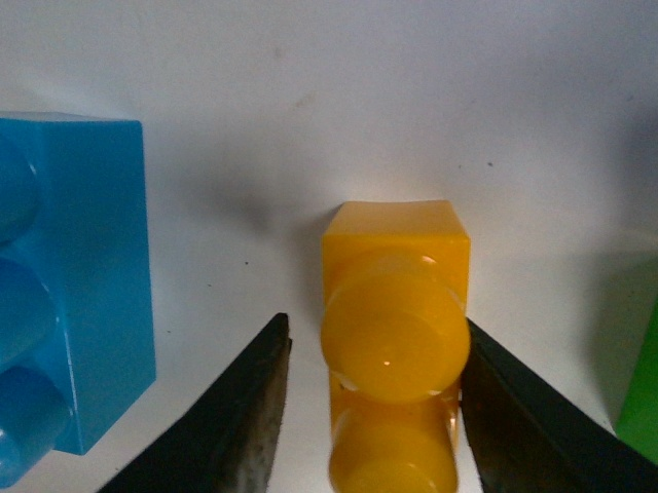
Q1. From where this photo was taken, how far away is the surface at (294,128), in metres?
A1. 0.119 metres

Q2. Along the viewing direction, how far away is the surface at (33,46), in metres?
A2. 0.125 metres

Q3. How far into the scene is the surface at (26,463), counting from the camera, in metres?
A3. 0.102 metres

Q4. Tell me the distance from the viewpoint to the yellow block at (397,329). Give it in metres.
A4. 0.070 metres

Q5. Find the difference in distance from the camera, the surface at (212,286) versus the surface at (592,52). Give it in metres.
A5. 0.044 metres

Q6. How far off is the surface at (394,25) from whoever took this picture, in metres?
A6. 0.106 metres

Q7. Say the depth of the surface at (396,90). Give it in metres.
A7. 0.111 metres

Q8. What's the length of the vector from the yellow block at (397,329) to the surface at (394,25), in metres?
A8. 0.081 metres

